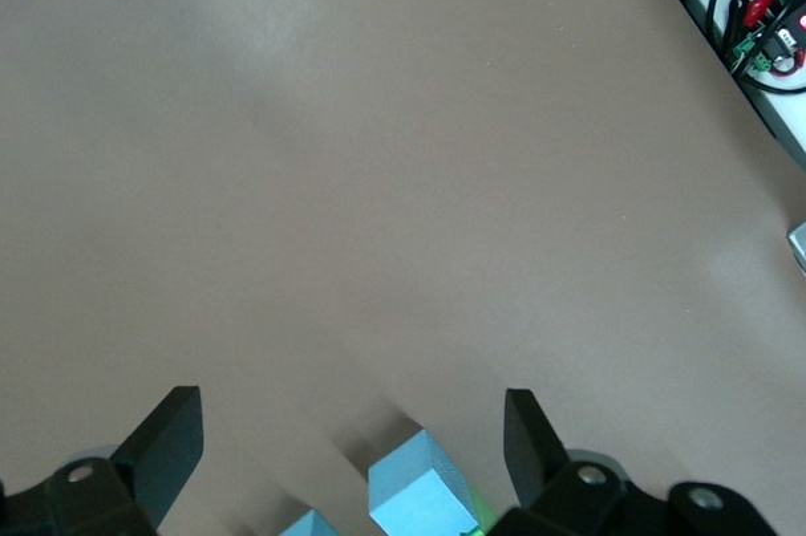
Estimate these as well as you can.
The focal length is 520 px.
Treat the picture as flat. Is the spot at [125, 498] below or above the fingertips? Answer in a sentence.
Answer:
In the picture, the spot at [125, 498] is below the fingertips.
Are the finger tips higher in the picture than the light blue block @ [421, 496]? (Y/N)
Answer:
Y.
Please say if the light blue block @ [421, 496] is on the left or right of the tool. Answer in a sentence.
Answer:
Relative to the gripper, the light blue block @ [421, 496] is on the right.
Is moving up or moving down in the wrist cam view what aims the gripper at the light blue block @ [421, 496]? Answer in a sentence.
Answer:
In the gripper's camera frame, the direction toward the light blue block @ [421, 496] is down.
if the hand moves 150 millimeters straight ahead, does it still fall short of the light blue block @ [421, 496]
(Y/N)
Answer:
Y.
